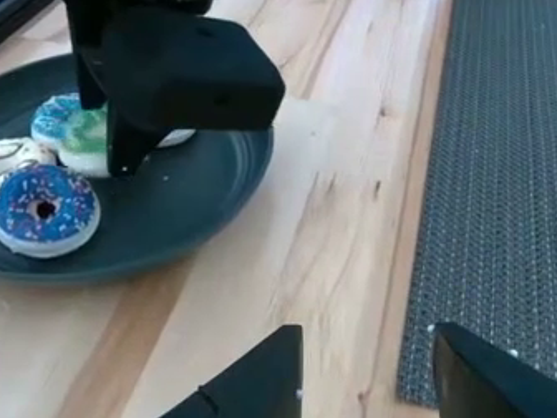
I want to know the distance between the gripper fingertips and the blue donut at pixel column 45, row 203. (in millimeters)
215 millimeters
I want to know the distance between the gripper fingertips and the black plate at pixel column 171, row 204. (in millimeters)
210 millimeters
